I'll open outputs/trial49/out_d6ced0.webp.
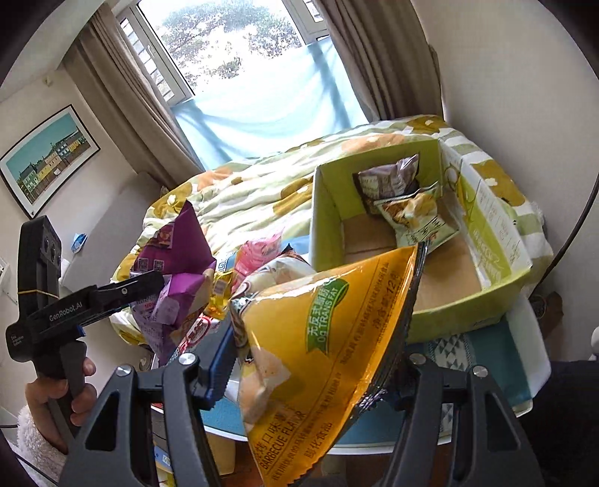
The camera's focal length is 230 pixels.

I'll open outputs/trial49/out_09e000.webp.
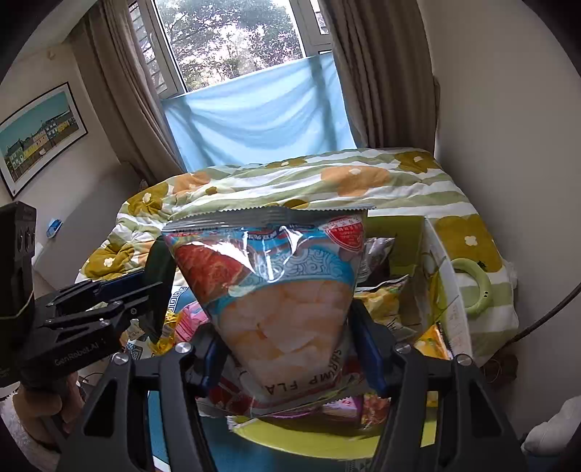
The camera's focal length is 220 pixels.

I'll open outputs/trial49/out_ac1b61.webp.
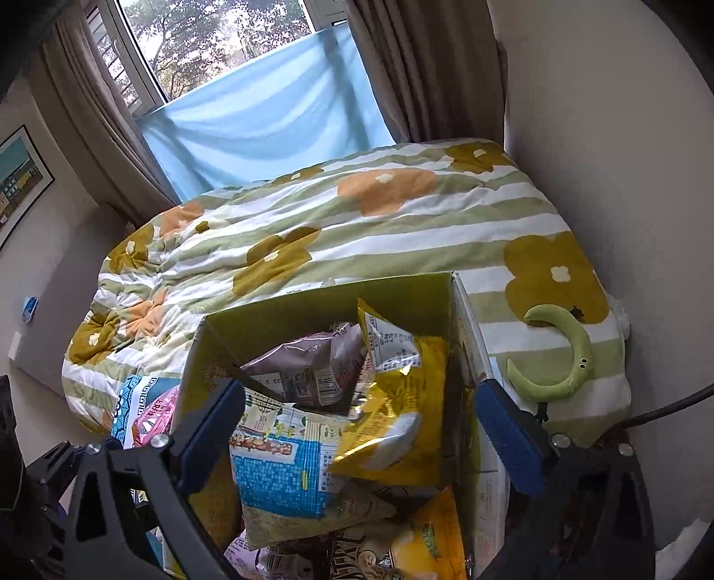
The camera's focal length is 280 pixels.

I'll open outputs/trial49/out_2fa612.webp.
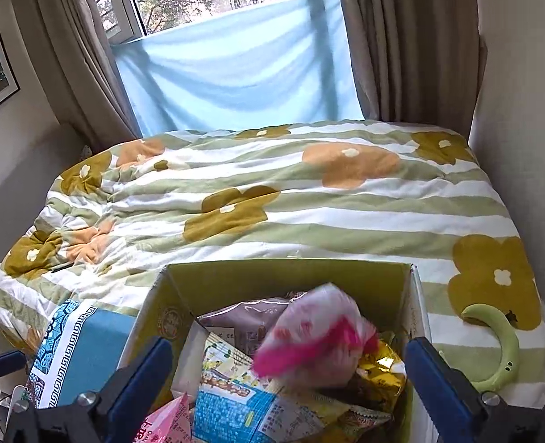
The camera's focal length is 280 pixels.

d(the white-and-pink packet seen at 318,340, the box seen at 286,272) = 9 cm
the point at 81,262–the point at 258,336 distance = 91 cm
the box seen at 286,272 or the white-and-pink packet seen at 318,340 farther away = the box
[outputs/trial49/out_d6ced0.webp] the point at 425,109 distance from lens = 108 cm
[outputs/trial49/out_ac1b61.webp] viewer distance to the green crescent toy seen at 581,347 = 37 cm
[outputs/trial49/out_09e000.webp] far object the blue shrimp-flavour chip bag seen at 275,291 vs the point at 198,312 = the point at 198,312
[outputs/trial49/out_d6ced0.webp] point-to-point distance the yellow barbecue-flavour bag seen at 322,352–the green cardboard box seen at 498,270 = 29 cm
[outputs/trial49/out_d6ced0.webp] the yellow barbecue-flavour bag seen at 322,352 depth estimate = 8 cm
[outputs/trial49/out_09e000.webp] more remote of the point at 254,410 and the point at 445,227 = the point at 445,227
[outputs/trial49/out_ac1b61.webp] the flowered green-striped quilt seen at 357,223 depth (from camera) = 72 cm
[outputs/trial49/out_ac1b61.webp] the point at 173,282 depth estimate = 87 cm
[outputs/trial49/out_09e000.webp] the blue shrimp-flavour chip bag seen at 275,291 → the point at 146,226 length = 126 cm
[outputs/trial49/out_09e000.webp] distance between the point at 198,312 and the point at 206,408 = 24 cm
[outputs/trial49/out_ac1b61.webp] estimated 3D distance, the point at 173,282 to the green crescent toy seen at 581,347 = 122 cm
